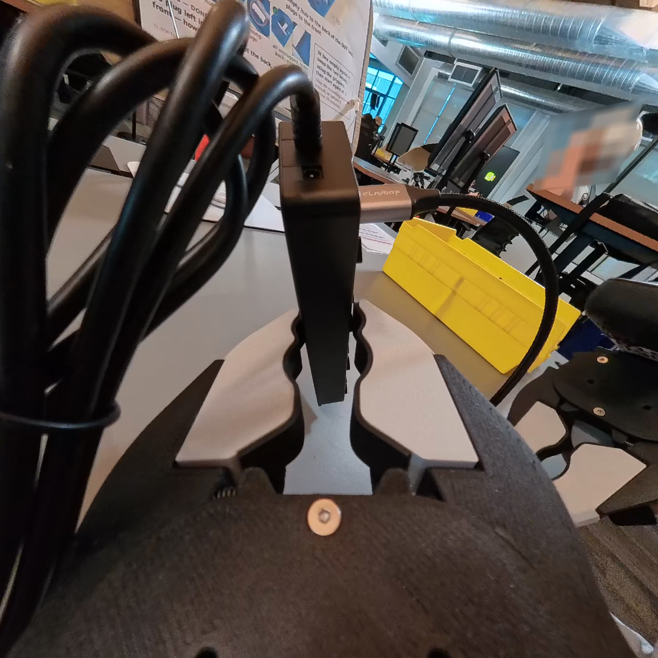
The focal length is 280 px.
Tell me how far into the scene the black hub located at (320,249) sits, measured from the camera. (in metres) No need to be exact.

Approximately 0.08 metres.

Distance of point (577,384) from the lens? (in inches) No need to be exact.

Approximately 8 inches.

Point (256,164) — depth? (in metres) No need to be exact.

Approximately 0.07 metres.

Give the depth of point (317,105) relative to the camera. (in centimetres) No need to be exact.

Approximately 7 centimetres.

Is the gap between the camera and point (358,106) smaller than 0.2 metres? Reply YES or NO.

NO.

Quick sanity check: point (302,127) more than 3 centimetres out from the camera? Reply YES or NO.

YES.

